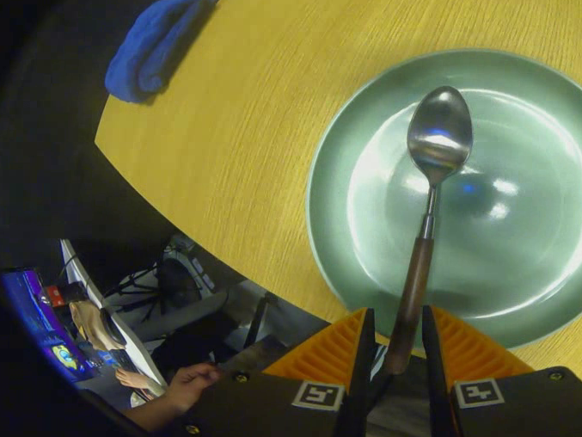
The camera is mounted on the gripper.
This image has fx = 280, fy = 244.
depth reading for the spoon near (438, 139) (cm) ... 13.6
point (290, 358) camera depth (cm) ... 10.4
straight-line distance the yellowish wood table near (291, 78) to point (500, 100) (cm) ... 16.6
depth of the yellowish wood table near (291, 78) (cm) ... 21.4
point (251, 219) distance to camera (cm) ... 24.5
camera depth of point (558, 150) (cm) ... 10.7
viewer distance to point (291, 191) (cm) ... 22.0
